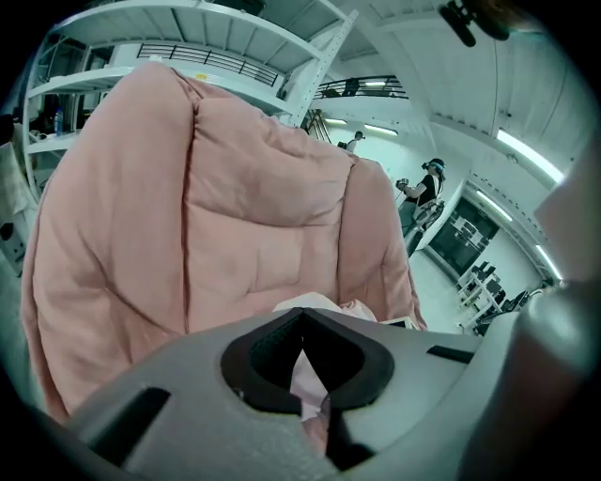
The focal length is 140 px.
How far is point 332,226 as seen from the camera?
34.9 cm

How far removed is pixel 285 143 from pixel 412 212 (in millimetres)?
1649

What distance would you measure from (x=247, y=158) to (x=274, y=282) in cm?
22.4

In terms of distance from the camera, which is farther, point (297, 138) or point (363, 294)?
point (363, 294)

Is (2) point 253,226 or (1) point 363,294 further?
(1) point 363,294

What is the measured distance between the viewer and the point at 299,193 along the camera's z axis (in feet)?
0.835

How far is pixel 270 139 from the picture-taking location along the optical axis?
0.206 meters

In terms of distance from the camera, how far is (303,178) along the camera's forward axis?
0.249 metres

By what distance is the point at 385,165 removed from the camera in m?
3.362

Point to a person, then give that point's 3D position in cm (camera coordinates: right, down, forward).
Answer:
(427, 189), at (133.7, -52.3, 115.0)

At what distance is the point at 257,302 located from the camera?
9.65 inches

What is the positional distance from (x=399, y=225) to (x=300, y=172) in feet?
0.965

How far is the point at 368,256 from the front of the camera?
33.4 cm

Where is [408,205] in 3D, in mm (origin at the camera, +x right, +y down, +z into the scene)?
(1201, -377, 1342)

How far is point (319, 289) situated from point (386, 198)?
294 mm

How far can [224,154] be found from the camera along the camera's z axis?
17.2cm

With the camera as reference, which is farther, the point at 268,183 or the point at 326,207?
the point at 326,207

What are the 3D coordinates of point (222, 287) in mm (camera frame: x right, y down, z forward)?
(-123, 75, 199)
